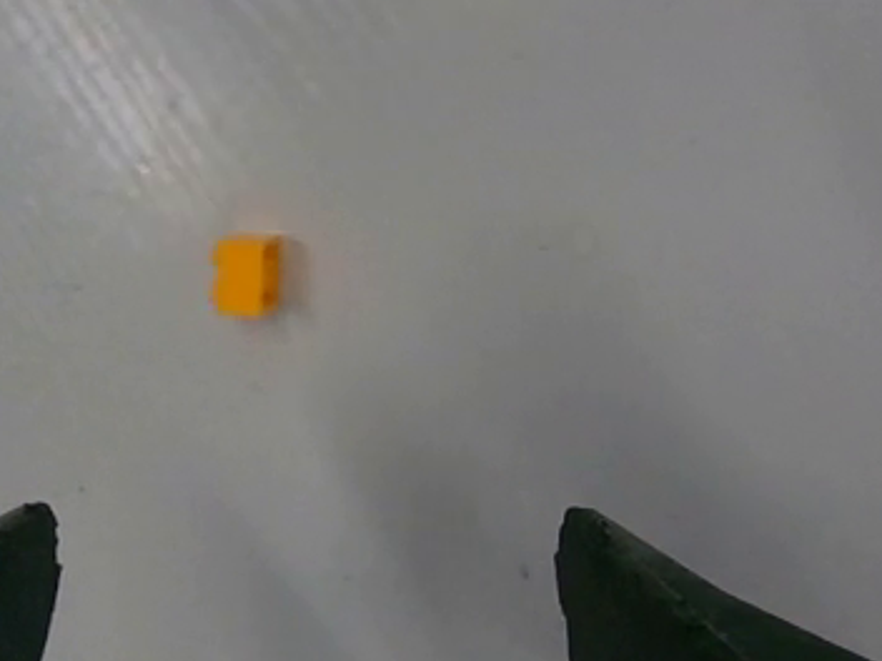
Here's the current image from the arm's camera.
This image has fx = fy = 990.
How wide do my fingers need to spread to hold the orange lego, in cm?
1.3 cm
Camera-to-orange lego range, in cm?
20.5 cm
